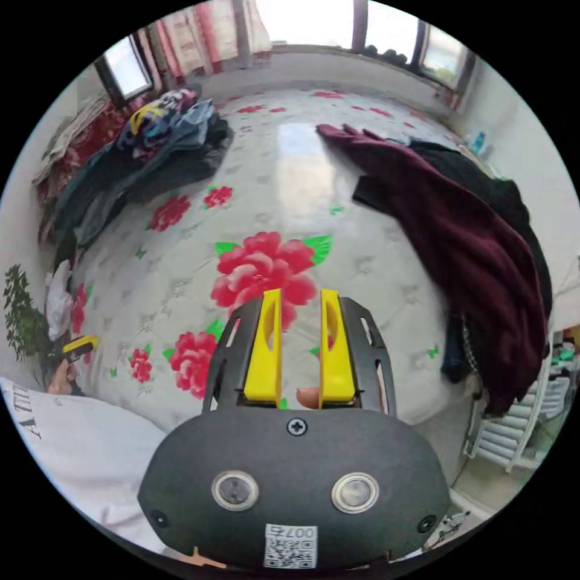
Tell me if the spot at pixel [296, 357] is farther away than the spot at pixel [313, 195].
No.
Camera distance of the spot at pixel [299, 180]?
43.3 cm.
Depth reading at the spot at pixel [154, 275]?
38.0 cm.
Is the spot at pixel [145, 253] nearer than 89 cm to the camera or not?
Yes.
